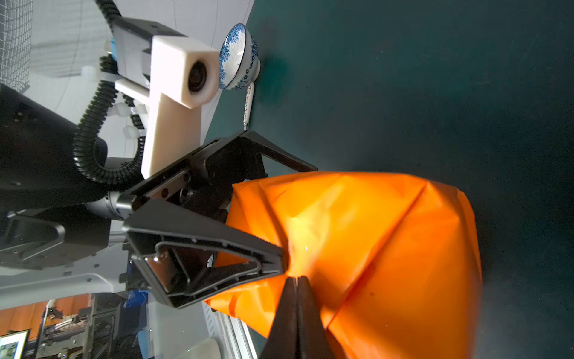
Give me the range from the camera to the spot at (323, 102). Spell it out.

eleven inches

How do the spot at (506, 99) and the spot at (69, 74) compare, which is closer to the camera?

the spot at (506, 99)

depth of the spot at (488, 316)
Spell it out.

six inches

